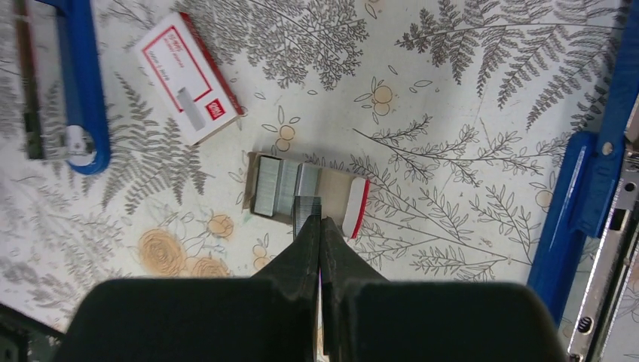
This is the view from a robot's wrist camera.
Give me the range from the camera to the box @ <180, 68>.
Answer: 0.192 m or so.
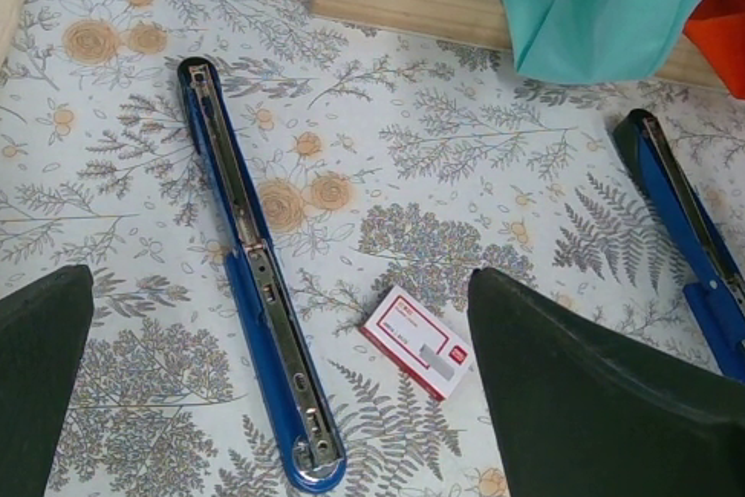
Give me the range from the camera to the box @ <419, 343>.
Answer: 0.416 m or so.
